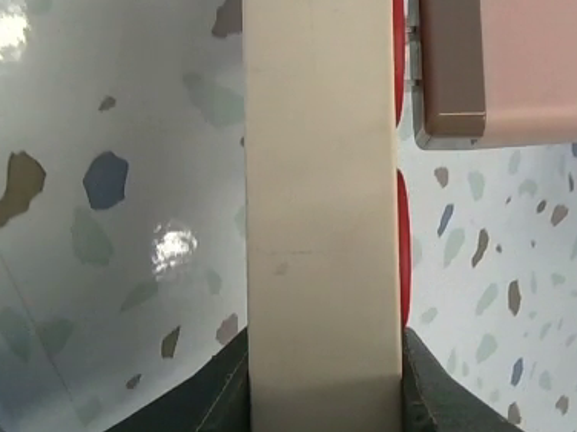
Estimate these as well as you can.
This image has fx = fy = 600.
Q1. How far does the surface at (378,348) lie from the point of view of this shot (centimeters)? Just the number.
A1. 10.7

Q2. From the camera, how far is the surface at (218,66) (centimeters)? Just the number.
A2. 18.7

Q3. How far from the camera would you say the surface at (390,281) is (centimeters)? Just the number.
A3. 10.7

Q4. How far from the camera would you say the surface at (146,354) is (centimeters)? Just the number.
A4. 18.2

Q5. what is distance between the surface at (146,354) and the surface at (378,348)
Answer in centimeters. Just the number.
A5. 9.6

